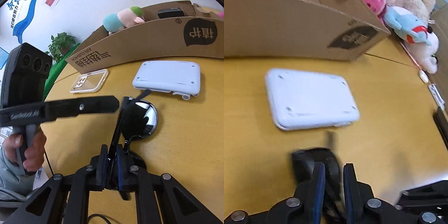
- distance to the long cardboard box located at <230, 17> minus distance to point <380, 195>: -96 millimetres
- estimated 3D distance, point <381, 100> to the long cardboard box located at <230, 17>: 271 millimetres
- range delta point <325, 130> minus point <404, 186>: -49 millimetres
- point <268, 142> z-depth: 150 millimetres
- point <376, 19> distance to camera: 278 millimetres
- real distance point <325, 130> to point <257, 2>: 147 millimetres
